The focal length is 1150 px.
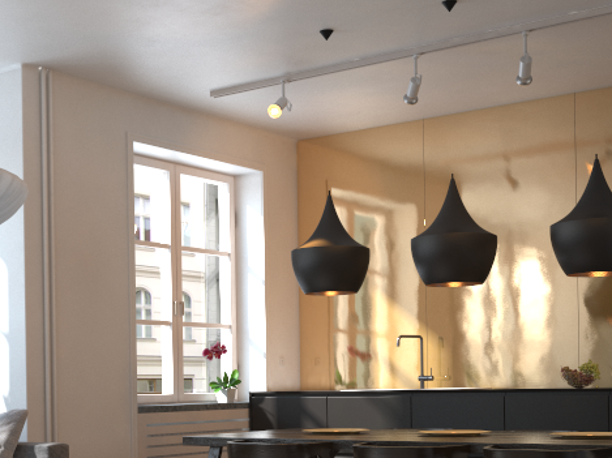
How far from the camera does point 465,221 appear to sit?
5.68 m

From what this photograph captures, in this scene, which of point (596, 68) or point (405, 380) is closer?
point (596, 68)

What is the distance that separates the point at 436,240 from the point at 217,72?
2.05 metres

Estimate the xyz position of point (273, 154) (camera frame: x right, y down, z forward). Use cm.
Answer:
(-25, -54, 871)

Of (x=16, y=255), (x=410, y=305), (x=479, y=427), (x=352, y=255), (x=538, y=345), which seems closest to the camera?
(x=352, y=255)

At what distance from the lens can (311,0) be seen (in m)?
5.79

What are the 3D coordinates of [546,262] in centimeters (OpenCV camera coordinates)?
(157, 24, 782)

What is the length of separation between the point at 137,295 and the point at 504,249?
45.1m

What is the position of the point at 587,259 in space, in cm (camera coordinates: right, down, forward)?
(122, 14, 522)

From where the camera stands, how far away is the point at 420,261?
5.66 metres

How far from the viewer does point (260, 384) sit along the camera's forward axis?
837 centimetres

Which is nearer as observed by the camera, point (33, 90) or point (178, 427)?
point (33, 90)

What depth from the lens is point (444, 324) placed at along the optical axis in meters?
8.16

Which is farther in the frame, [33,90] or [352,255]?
[33,90]

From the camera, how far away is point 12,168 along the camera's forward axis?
6581 mm

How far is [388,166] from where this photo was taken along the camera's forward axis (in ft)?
28.0

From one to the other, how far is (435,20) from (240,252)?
2.91m

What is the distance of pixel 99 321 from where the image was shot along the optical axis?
273 inches

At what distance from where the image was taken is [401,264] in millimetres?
8391

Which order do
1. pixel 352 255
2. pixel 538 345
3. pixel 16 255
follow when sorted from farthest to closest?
pixel 538 345, pixel 16 255, pixel 352 255

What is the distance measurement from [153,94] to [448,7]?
7.42 ft

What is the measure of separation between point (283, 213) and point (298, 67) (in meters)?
1.99

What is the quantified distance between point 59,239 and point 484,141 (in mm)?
3072
